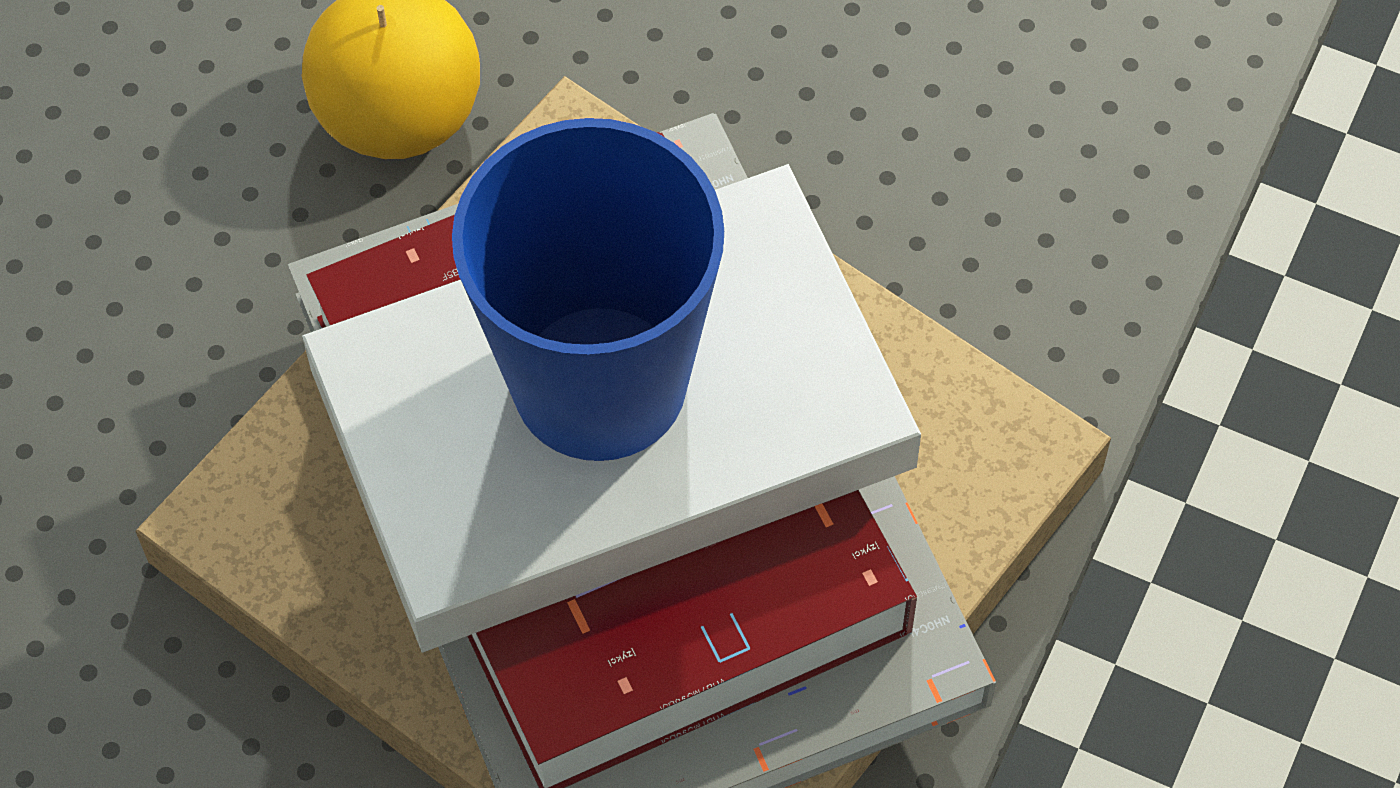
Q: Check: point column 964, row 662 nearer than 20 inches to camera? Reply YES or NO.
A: NO
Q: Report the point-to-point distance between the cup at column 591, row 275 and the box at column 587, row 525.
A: about 3.0 inches
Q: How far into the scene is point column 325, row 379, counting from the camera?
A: about 36.7 inches
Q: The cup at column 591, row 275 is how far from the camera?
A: about 36.4 inches
